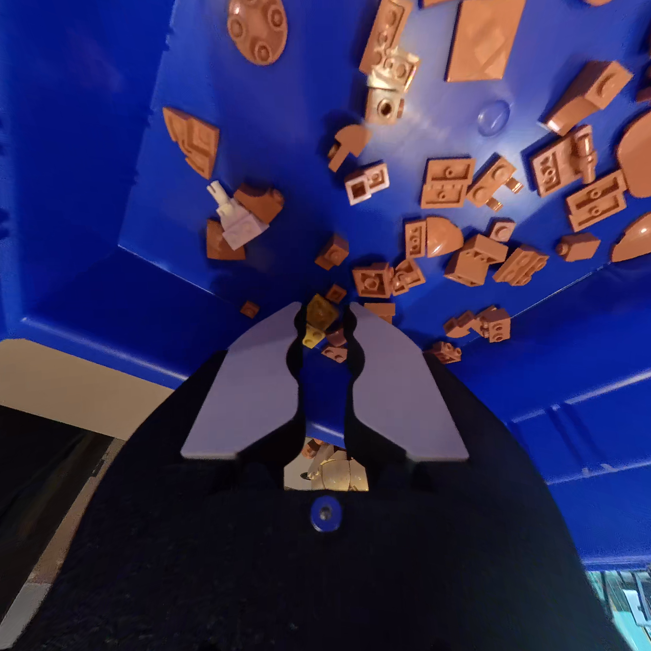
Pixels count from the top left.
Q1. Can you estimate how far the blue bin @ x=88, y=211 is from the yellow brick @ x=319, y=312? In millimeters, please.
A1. 100

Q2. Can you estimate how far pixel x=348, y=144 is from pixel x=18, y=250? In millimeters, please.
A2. 101

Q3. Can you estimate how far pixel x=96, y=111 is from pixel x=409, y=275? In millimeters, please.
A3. 119

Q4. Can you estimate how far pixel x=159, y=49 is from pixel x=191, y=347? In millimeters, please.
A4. 102

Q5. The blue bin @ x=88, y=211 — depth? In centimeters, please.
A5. 9.3

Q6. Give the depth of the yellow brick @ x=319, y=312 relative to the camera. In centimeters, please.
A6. 14.6

